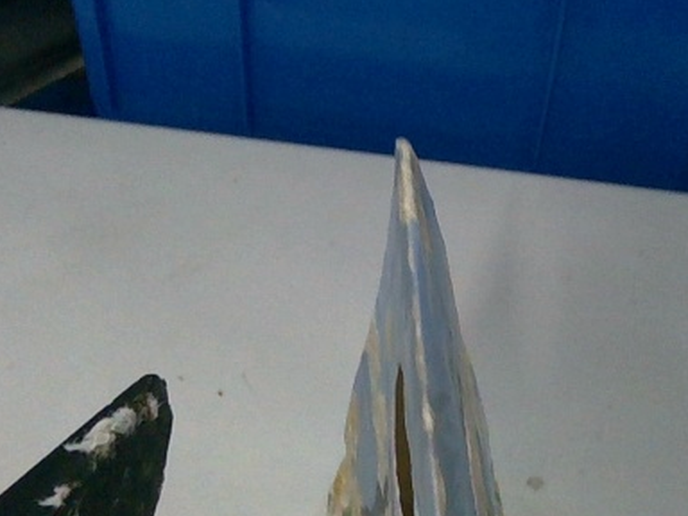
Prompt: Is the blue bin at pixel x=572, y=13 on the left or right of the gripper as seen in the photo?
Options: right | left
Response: right

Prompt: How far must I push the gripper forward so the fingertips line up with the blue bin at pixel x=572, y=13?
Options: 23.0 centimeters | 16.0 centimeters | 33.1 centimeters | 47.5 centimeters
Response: 33.1 centimeters

